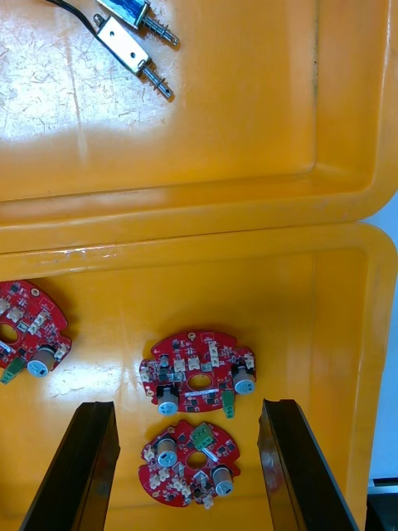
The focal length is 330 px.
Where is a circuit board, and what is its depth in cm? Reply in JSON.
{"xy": [177, 360], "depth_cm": 25.1}
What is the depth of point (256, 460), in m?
0.307
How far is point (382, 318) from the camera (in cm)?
18.4
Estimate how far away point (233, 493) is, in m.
0.321
